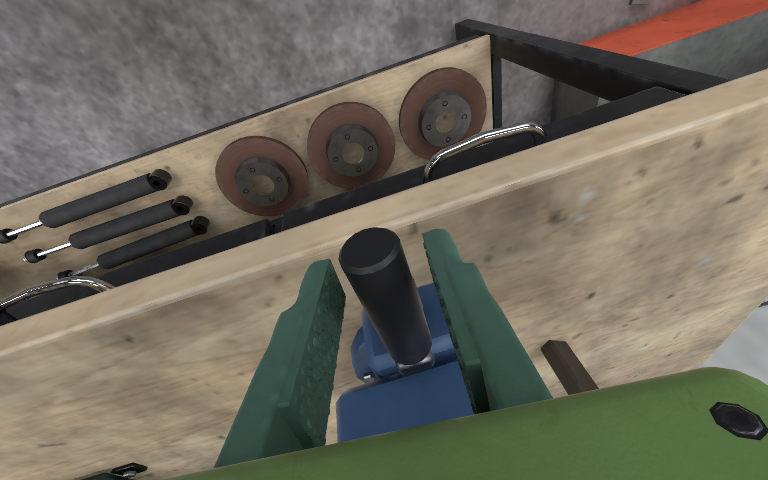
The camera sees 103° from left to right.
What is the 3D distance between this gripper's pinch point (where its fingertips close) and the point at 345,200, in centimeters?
22.7

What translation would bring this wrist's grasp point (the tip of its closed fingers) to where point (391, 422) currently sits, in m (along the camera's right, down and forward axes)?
(0.005, 0.089, 0.013)

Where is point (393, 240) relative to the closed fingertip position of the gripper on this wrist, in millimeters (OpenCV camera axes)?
(4, -7, -45)

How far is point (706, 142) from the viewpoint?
221 mm

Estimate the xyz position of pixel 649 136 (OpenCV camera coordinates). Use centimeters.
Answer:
(18.4, -7.2, 21.2)

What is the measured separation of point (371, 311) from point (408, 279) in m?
0.02

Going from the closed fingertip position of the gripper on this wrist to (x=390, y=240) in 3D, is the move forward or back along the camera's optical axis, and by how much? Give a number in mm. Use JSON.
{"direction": "back", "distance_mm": 45}

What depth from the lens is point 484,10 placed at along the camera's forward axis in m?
0.90

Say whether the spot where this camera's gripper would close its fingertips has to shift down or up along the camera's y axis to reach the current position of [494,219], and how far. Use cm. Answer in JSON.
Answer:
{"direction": "up", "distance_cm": 2.2}

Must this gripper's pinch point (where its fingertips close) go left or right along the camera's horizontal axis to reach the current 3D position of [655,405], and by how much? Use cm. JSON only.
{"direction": "right", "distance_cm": 3.5}

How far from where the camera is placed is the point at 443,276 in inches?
3.81

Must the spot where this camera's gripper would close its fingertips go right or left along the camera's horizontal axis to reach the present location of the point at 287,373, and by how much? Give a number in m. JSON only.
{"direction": "left", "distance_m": 0.024}

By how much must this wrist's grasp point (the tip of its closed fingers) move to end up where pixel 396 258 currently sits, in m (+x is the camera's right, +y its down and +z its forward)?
(0.005, -0.001, -0.048)

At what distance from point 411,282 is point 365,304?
0.02 m

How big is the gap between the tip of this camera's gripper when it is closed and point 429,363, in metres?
0.06

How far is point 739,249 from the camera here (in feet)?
1.05

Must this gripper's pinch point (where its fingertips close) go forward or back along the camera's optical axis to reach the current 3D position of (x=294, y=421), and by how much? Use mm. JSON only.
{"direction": "back", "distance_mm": 73}

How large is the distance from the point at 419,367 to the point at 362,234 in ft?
0.24

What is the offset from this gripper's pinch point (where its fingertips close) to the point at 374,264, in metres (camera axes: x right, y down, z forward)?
(-0.002, 0.001, -0.051)

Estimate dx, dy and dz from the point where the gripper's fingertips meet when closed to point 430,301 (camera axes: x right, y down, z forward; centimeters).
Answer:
(3.1, 3.2, 4.8)
